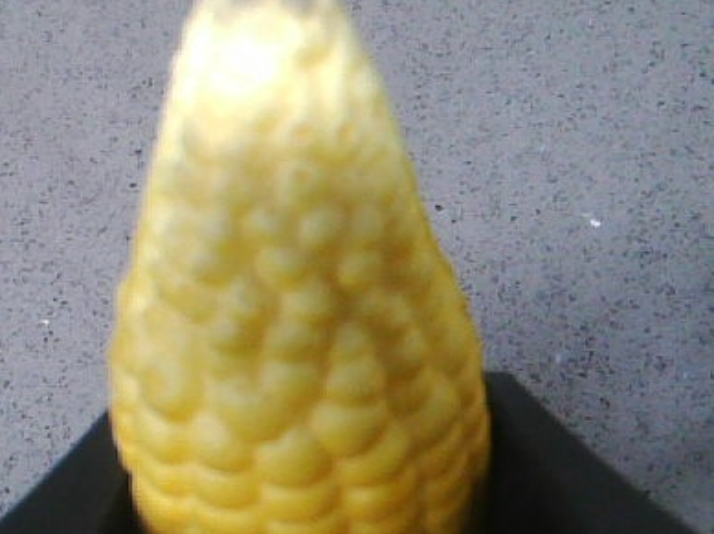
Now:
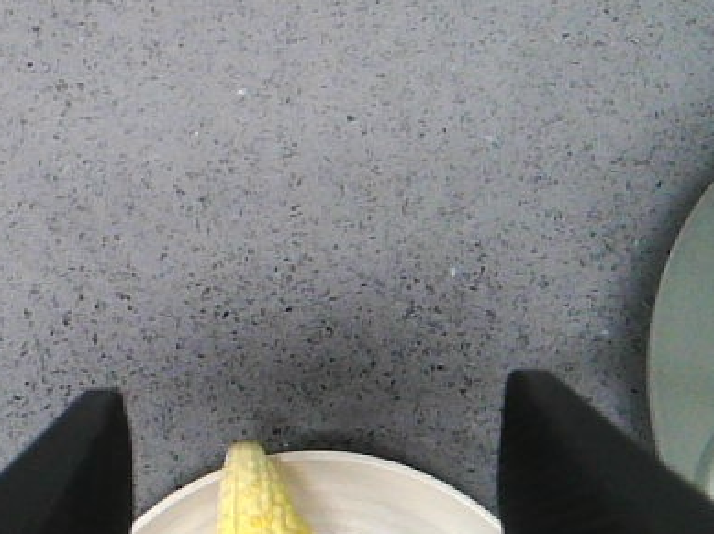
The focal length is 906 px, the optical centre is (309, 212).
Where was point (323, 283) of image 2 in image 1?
hidden
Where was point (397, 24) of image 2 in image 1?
[481, 111]
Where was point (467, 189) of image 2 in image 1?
[567, 270]
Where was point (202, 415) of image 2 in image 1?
hidden
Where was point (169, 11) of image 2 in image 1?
hidden
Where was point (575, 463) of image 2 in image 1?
on the gripper
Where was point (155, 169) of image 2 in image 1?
hidden
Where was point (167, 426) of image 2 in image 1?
hidden
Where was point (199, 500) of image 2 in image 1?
out of view
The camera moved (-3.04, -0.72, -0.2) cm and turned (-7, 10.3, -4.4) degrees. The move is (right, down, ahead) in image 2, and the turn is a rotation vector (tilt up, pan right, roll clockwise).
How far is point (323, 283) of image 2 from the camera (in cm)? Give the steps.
In image 1: hidden, so can't triangulate
Estimated depth: about 37.1 cm
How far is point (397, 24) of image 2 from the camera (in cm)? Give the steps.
In image 1: (481, 111)
Lens distortion: small
With the camera's turn undone = (481, 111) rotated by (7, -10.3, 4.4) degrees = (329, 7)
Parallax in x = 329 - 397 = -68 px
Pixels from centre = 329 - 309 = 20 px
Depth = (focal length * move right - pixels from centre * move ahead) / parallax = (906 * (-3.04) - 20 * (-0.2)) / (-68) = (-2754.24 - (-4)) / (-68) = -2750.24 / (-68) = 40.4 cm
